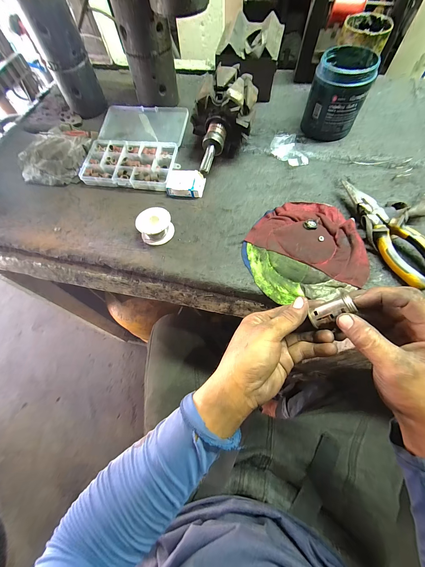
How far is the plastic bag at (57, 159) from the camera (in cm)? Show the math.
Edge pixels: (17, 156), (86, 156)
Actual size ≈ 13.6 cm
Size in pixels = 86 − 17 = 69 px
Focal length ≈ 220 px
Depth = focal length × actual size / size in pixels = 220 × 13.6 / 69 = 43.4 cm
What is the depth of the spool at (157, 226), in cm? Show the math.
Edge pixels: (135, 226), (174, 227)
Actual size ≈ 6.3 cm
Size in pixels = √((174 − 135)² + (227 − 226)²) = 39 px
Depth = focal length × actual size / size in pixels = 220 × 6.3 / 39 = 35.5 cm
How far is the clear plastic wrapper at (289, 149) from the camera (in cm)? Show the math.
Edge pixels: (271, 154), (305, 154)
Actual size ≈ 6.2 cm
Size in pixels = 305 − 271 = 34 px
Depth = focal length × actual size / size in pixels = 220 × 6.2 / 34 = 40.1 cm
